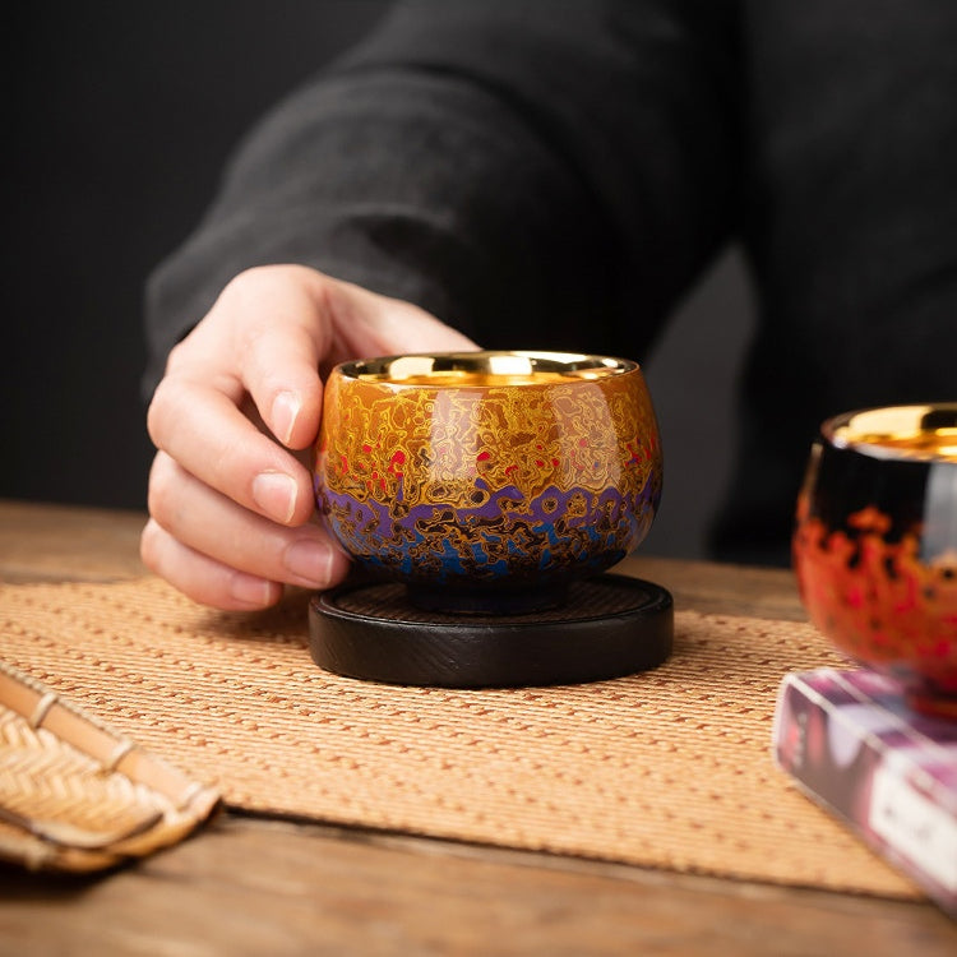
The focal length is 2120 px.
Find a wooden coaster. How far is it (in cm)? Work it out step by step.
Pixel: (493, 641)
Endpoints: (309, 641), (671, 633)
Apparent span = sqrt((671 - 309)**2 + (641 - 633)**2) = 362 px
Real span ~ 8.1 cm
Depth = focal length * real span / apparent span = 2120 * 8.1 / 362 = 47.4 cm
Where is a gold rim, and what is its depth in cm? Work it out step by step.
Pixel: (485, 369)
Endpoints: (337, 369), (636, 366)
Apparent span = sqrt((636 - 337)**2 + (369 - 366)**2) = 299 px
Real span ~ 7.2 cm
Depth = focal length * real span / apparent span = 2120 * 7.2 / 299 = 51.1 cm
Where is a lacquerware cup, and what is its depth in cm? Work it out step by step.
Pixel: (489, 472)
Endpoints: (315, 475), (660, 470)
Apparent span = sqrt((660 - 315)**2 + (475 - 470)**2) = 345 px
Real span ~ 7.6 cm
Depth = focal length * real span / apparent span = 2120 * 7.6 / 345 = 46.7 cm
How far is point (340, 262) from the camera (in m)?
0.637
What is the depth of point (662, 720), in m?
0.449
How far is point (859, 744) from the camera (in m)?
0.385
